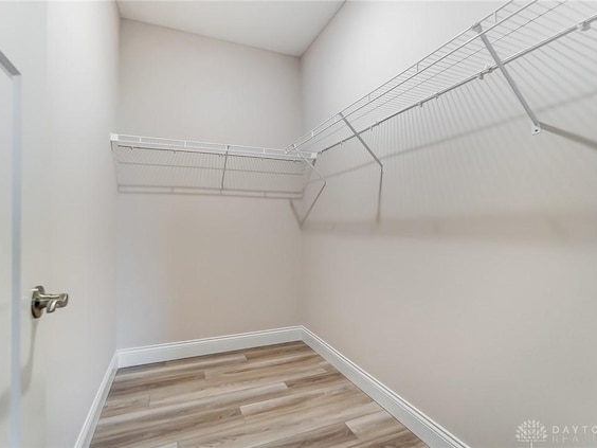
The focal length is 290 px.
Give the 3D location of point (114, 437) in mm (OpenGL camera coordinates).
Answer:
(-921, -1071, -1430)

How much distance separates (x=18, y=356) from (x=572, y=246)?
4.84 feet

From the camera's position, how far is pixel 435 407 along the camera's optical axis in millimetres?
1376

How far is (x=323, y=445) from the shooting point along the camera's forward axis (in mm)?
1403

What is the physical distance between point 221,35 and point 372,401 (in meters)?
2.90

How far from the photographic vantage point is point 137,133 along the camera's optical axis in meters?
2.17

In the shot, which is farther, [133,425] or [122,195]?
[122,195]

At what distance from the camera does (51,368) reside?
960 mm

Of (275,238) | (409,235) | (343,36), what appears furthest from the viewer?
(275,238)

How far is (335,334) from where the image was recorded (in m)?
2.18

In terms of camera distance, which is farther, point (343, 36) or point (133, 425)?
point (343, 36)

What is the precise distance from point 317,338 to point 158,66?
2.52 metres

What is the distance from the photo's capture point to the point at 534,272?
1.01 meters

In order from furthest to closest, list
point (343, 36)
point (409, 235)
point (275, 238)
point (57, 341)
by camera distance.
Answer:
point (275, 238) > point (343, 36) > point (409, 235) > point (57, 341)

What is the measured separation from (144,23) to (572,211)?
112 inches

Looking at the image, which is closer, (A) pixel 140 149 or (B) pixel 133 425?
(B) pixel 133 425

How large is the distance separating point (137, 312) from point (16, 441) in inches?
68.8

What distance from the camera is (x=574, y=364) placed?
92 cm

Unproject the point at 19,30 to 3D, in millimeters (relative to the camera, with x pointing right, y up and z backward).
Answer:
(-545, 379, -555)

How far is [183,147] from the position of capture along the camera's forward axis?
2186 mm

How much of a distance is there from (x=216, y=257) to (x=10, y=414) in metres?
1.85

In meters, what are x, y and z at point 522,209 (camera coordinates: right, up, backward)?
(0.80, 0.05, -1.04)

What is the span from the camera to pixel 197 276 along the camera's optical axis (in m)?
2.32
